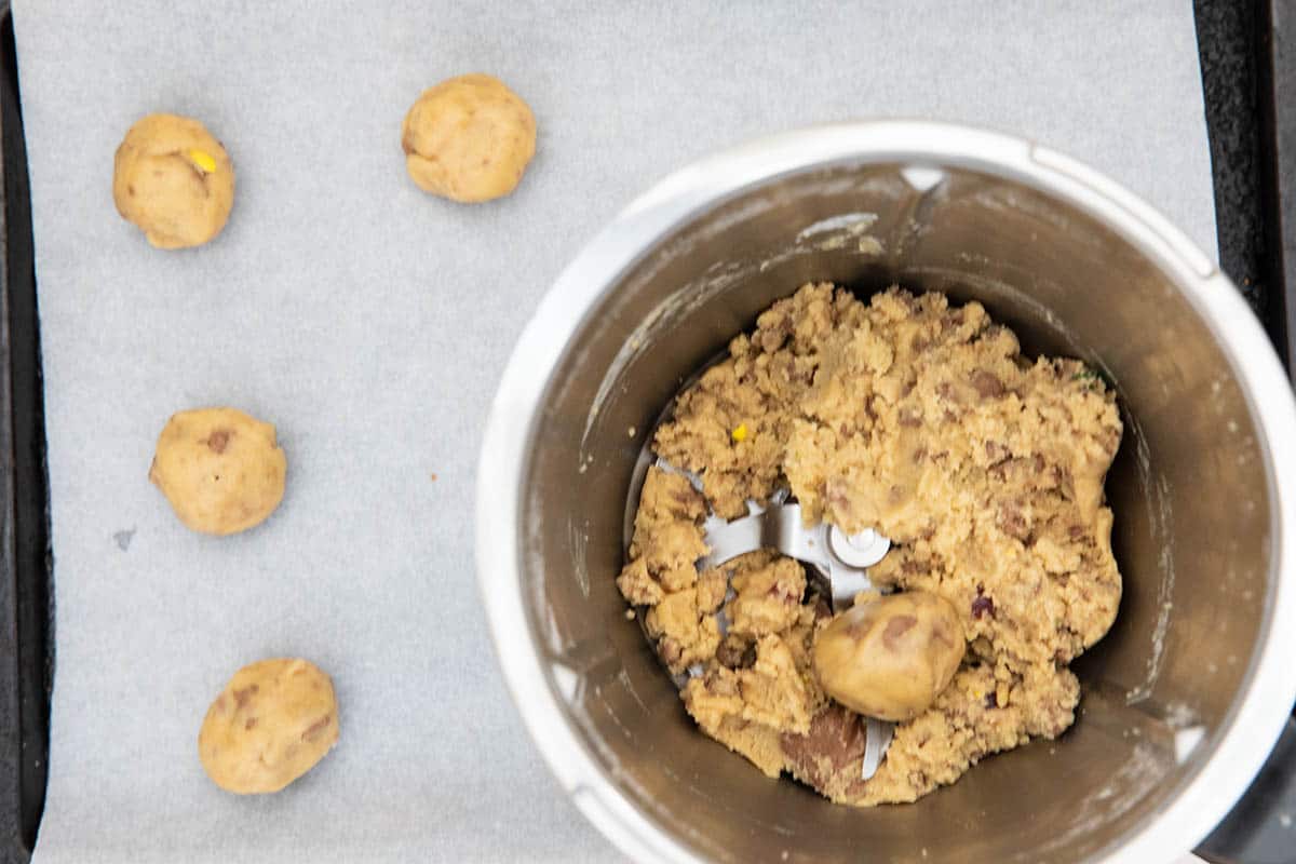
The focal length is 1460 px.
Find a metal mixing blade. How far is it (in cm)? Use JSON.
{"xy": [819, 558], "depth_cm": 40.4}
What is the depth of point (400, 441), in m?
0.465
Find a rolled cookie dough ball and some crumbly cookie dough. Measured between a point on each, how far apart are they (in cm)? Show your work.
Rolled cookie dough ball: pixel (890, 655), depth ≈ 36.7 cm
Crumbly cookie dough: pixel (905, 478), depth ≈ 38.7 cm
Difference in the image plane ≈ 4.4 cm
Depth difference = 38.7 - 36.7 = 2.0 cm
Total distance = sqrt(difference in the image plane^2 + depth difference^2) = sqrt(4.4^2 + 2.0^2) = 4.8 cm
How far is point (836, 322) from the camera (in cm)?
41.5
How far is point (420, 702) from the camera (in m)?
0.460
